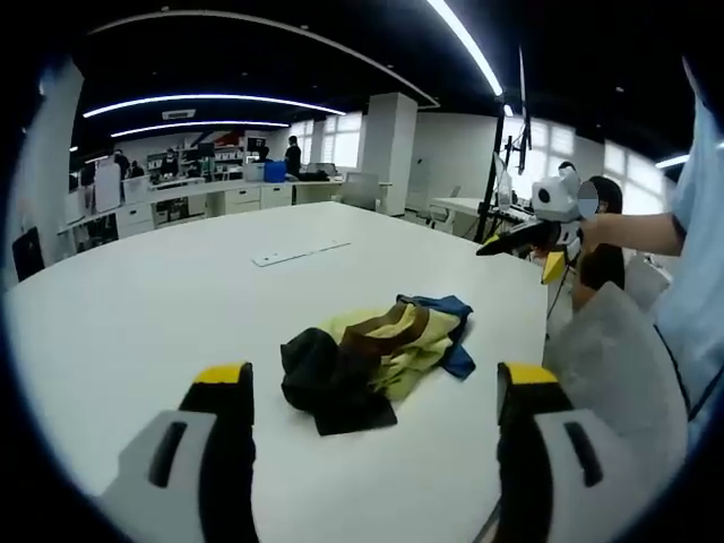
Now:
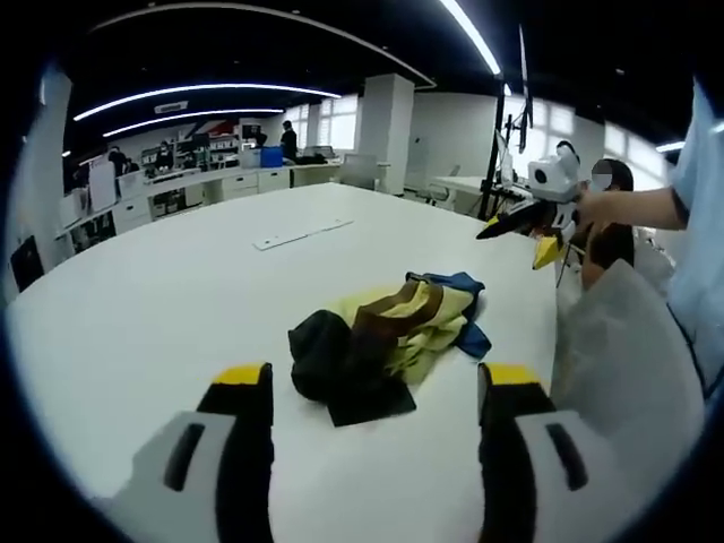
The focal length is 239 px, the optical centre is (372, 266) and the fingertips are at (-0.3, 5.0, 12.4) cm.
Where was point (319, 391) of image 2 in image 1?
[307, 403]
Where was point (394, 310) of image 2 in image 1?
[379, 331]
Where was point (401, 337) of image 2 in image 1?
[384, 356]
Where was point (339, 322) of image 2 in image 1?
[328, 340]
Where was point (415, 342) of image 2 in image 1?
[399, 361]
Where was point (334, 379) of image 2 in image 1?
[321, 392]
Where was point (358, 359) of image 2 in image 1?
[344, 375]
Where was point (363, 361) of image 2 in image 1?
[348, 377]
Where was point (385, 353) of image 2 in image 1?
[369, 370]
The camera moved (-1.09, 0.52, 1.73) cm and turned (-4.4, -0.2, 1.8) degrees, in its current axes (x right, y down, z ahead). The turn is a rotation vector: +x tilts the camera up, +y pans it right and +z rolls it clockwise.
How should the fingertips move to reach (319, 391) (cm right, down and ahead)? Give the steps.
Same point in image 1: (307, 403)
Lens distortion: too large to triangulate
Estimated depth ≈ 18.6 cm
Right of the camera ≈ -4.7 cm
Down from the camera ≈ 11.1 cm
Offset = (right, down, depth) - fingertips = (-4.7, 11.1, 18.6) - (-0.3, 5.0, 12.4) = (-4.4, 6.1, 6.2) cm
Would the fingertips close on that exact spot? no
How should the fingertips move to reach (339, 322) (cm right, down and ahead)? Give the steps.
Same point in image 1: (328, 340)
Lens distortion: small
With the camera's turn undone = (328, 340) rotated by (4.4, 0.2, -1.8) degrees = (332, 322)
Shift in x = 332 - 339 = -7 px, too small to triangulate
Estimated depth ≈ 21.7 cm
Right of the camera ≈ -3.0 cm
Down from the camera ≈ 5.3 cm
Offset = (right, down, depth) - fingertips = (-3.0, 5.3, 21.7) - (-0.3, 5.0, 12.4) = (-2.7, 0.3, 9.3) cm
Would the fingertips close on that exact spot? no
